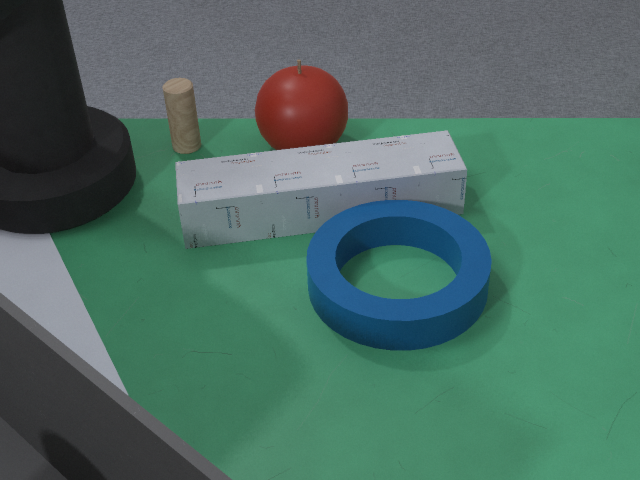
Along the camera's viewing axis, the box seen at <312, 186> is 0.568 metres out.
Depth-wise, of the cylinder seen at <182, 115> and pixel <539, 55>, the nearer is the cylinder seen at <182, 115>.
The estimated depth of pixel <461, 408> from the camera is 0.475 metres.
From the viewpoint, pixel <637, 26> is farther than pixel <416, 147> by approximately 1.738 metres.
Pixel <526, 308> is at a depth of 0.531 metres.
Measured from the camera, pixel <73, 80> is 0.578 metres away.
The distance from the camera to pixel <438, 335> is 0.506 metres.
